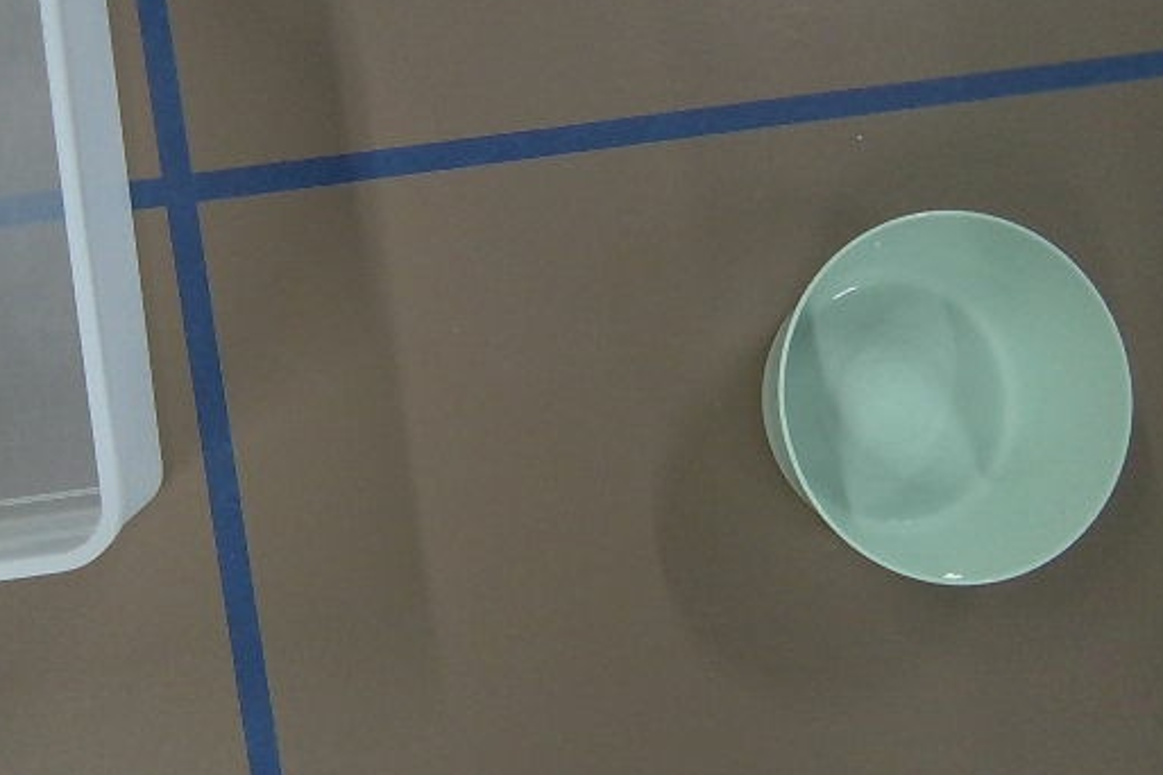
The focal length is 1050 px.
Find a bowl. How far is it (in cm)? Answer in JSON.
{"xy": [946, 381], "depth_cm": 37.8}
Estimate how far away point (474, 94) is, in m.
0.367
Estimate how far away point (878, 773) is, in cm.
36.9
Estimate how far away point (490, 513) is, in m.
0.360
